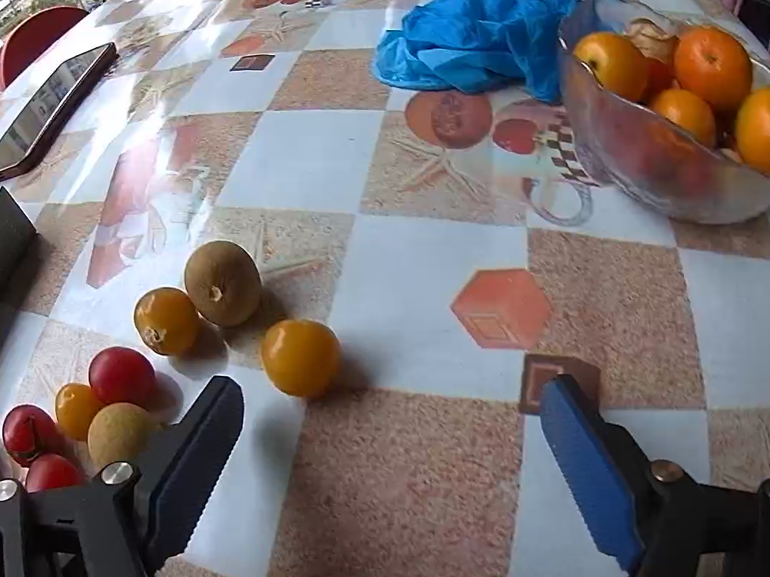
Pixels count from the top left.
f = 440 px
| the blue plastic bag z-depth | 196 millimetres |
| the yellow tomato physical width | 23 millimetres |
